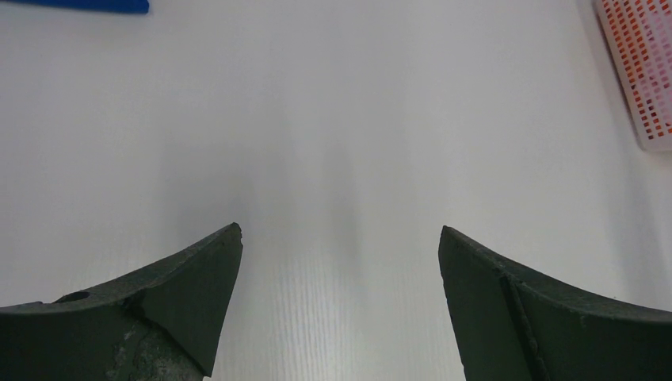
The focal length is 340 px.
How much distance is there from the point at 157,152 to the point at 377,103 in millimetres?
204

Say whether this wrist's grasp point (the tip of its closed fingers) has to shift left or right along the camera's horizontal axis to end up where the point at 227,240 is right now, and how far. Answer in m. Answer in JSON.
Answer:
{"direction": "left", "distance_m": 0.042}

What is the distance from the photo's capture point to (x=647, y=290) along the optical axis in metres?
0.459

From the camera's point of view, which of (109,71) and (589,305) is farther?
(109,71)

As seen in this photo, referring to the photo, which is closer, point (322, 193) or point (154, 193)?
point (154, 193)

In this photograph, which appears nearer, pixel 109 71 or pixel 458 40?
pixel 109 71

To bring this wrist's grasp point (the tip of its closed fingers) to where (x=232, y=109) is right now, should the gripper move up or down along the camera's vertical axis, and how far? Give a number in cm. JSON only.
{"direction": "up", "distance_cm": 8.6}

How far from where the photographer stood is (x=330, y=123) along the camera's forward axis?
316 mm

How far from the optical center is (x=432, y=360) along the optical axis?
11.94 inches

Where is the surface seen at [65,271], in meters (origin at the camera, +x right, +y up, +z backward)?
(-0.174, -0.049, -0.213)

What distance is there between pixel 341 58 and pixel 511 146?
0.231 m

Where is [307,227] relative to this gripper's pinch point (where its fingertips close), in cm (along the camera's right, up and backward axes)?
(-2.7, -1.0, -13.5)

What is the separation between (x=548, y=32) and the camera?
1.660 feet

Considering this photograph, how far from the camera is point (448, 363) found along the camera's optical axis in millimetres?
309

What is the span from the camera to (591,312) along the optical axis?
6.3 cm

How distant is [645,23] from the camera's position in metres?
0.504

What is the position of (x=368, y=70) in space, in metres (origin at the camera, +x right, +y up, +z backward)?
(0.026, 0.126, -0.348)

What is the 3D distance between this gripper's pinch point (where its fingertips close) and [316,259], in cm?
13.8

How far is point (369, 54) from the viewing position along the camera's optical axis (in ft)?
1.161

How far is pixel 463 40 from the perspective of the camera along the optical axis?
42.1 centimetres

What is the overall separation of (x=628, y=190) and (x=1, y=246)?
69.0cm

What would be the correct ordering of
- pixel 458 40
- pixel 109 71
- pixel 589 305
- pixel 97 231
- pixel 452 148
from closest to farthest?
pixel 589 305 < pixel 97 231 < pixel 109 71 < pixel 452 148 < pixel 458 40

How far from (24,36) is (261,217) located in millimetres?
203

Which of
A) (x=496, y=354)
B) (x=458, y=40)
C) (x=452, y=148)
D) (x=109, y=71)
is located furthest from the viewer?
(x=458, y=40)

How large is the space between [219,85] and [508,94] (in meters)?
0.348

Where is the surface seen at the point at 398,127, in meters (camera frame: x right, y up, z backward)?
(0.057, 0.067, -0.347)

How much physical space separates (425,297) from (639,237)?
383 mm
